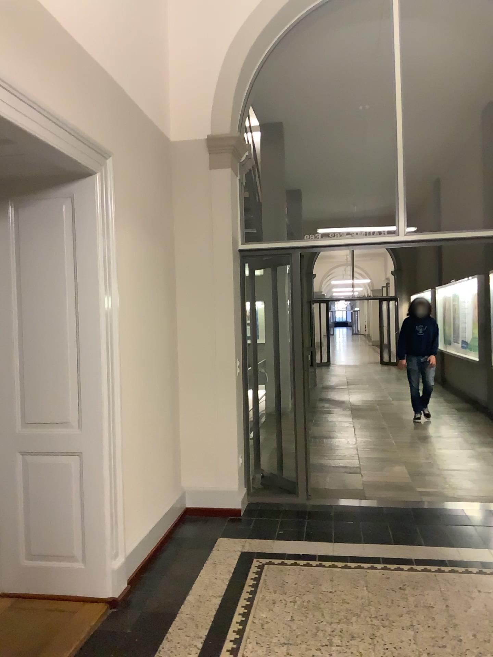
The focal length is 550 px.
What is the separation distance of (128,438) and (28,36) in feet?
7.14

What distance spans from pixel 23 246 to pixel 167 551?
7.14ft

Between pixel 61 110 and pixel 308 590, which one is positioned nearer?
pixel 61 110

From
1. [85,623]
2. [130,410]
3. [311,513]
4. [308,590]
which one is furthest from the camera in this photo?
[311,513]

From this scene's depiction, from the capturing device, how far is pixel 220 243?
4.32m

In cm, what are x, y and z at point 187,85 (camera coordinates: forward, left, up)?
(440, 47, 190)

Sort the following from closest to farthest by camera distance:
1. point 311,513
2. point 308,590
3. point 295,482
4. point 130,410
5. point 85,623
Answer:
point 85,623 < point 308,590 < point 130,410 < point 311,513 < point 295,482

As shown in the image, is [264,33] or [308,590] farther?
[264,33]

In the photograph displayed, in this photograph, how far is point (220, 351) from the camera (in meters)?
4.33

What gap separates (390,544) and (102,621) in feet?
6.25

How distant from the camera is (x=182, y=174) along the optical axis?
4.43m

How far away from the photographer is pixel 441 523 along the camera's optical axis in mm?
3994

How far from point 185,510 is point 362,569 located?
1614mm

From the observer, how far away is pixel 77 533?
3.00 metres

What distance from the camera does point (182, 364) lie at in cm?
443

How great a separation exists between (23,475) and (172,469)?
1472 millimetres

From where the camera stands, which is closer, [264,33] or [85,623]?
[85,623]

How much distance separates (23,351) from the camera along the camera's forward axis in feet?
10.0

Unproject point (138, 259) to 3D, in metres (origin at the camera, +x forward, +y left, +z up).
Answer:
(3.57, 0.70, 0.41)

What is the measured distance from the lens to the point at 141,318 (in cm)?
358

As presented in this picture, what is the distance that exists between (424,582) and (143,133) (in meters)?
3.37

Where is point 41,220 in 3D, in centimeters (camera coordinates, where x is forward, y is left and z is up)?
(302, 113, 56)

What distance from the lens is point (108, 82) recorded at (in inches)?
125
